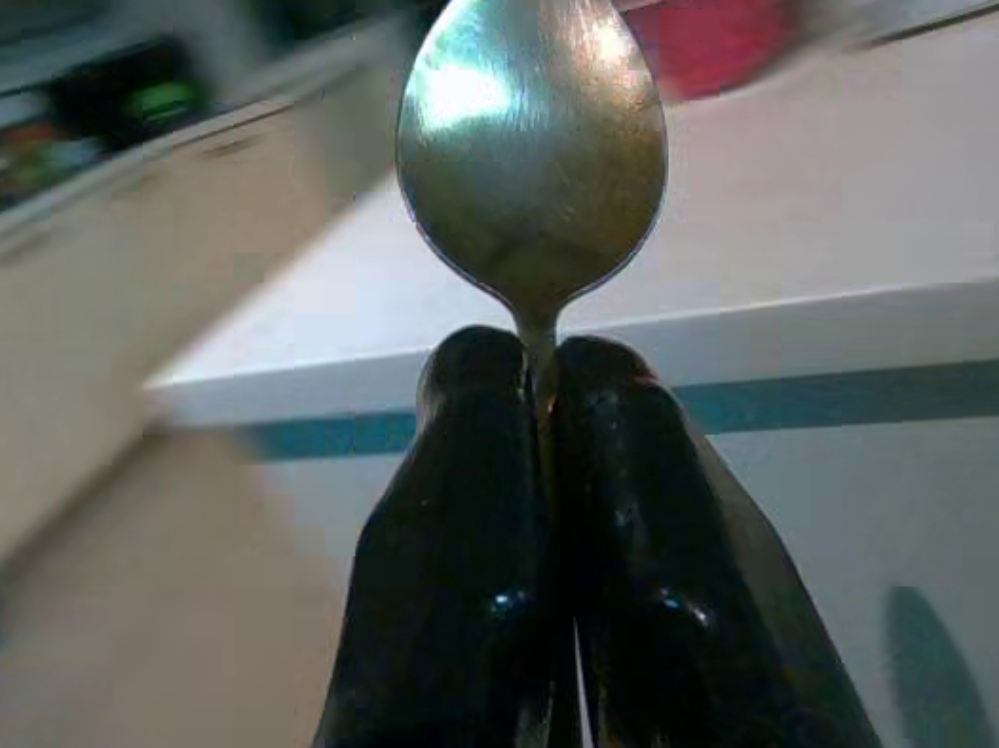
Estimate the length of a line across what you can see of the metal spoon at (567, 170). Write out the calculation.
Real size ≈ 3.9 cm
Endpoints: (435, 250), (662, 114)
Apparent size = sqrt((662 - 435)^2 + (250 - 114)^2) = 265 px
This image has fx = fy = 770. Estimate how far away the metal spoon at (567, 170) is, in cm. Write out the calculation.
Distance = focal length * real size / apparent size = 770 * 3.9 / 265 = 11.3 cm
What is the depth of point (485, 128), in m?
0.110
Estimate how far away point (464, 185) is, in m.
0.110
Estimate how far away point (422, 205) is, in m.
0.110
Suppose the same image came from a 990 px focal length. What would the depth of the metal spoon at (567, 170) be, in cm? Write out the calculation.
Distance = focal length * real size / apparent size = 990 * 3.9 / 265 = 14.6 cm
